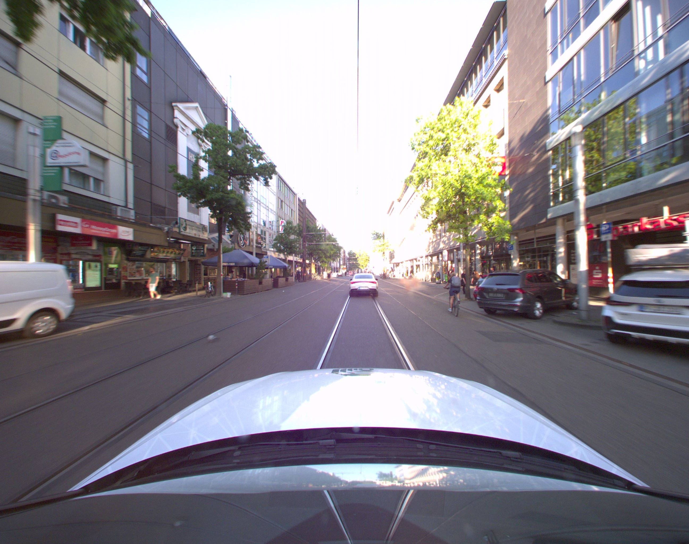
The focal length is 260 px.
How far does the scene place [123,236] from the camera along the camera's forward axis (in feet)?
37.9

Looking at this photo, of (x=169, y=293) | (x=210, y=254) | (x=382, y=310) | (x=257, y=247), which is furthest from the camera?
(x=257, y=247)

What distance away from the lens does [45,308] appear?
6500 mm

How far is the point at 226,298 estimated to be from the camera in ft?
50.6

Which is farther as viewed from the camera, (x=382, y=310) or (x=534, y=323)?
(x=382, y=310)

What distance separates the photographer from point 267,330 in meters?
6.92

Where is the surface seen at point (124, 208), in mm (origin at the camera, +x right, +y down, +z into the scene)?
(-12651, -3453, 14498)

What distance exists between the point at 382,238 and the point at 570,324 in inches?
2073

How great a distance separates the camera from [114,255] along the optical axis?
13.9m

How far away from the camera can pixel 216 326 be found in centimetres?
756

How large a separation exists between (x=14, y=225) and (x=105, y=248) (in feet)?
19.2

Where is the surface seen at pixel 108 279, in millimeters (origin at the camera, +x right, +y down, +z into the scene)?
(-12577, 458, 13441)

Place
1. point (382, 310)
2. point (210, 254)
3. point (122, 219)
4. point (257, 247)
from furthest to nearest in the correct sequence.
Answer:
1. point (257, 247)
2. point (210, 254)
3. point (122, 219)
4. point (382, 310)

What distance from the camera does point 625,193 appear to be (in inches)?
365

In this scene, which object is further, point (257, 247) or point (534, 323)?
point (257, 247)

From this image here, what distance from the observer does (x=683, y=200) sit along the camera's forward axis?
30.6 feet

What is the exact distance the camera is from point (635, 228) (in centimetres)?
940

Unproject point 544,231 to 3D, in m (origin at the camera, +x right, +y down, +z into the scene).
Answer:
(12.47, -2.45, 16.46)

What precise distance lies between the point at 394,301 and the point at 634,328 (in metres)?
8.80

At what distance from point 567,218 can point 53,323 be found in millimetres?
19985

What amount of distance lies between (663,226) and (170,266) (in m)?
25.7

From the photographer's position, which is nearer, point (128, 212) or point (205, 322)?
point (205, 322)

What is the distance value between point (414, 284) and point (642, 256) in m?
26.3
